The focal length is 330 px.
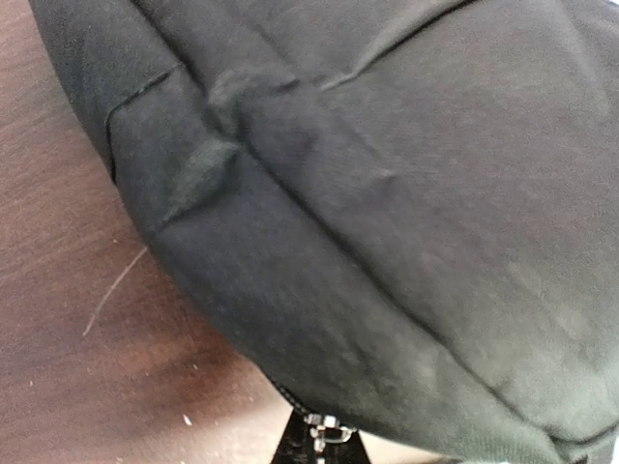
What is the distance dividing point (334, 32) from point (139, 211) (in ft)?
0.386

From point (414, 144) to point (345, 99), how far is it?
3.6 cm

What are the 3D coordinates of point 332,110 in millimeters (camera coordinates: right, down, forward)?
(6, -55, 128)

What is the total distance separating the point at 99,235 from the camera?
0.361ft

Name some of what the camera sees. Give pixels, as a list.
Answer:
- bag (387, 193)

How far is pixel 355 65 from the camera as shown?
0.447 ft

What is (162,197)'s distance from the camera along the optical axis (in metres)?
0.106

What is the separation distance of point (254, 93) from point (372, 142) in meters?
0.052

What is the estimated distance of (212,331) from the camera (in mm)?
120

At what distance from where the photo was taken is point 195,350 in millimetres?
117

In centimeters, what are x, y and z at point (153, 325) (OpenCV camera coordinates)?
(-6.4, 3.2, 11.3)

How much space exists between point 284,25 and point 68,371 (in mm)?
177

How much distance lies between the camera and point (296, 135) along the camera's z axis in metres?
0.120

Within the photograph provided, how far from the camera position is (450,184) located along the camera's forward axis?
13.4 centimetres

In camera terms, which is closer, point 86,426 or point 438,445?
point 86,426

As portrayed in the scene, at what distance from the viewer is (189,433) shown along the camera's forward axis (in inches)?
4.35
